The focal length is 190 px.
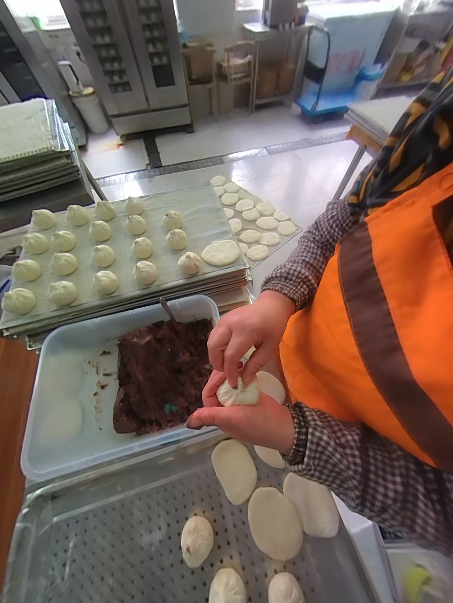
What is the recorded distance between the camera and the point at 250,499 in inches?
14.96

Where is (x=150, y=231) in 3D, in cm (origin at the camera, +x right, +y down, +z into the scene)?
(-23.2, -21.5, 59.0)

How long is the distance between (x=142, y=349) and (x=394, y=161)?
493mm

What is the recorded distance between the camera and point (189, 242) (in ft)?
1.804

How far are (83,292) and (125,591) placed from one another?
0.575 meters

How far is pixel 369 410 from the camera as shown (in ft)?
0.654

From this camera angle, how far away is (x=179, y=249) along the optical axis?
1.755ft

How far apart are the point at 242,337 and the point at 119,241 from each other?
0.530 meters

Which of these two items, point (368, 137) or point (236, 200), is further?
point (368, 137)

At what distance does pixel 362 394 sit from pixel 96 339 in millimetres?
572

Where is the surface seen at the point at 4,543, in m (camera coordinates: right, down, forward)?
(-0.720, 0.785, 0.625)

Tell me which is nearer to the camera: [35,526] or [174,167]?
[35,526]

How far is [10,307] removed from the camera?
44.0cm

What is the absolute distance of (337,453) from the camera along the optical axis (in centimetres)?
20.6

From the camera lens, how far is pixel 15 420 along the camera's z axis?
30.81 inches

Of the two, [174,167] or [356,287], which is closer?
[356,287]

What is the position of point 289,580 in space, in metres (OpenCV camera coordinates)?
(0.102, 0.454, 0.314)

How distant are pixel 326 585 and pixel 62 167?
4.801 feet

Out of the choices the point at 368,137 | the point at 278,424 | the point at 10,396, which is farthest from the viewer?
the point at 368,137

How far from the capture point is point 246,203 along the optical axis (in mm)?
1014

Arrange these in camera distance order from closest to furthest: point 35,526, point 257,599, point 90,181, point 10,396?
point 257,599 < point 35,526 < point 10,396 < point 90,181

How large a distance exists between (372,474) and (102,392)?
0.551 m

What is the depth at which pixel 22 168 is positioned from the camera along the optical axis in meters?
0.787
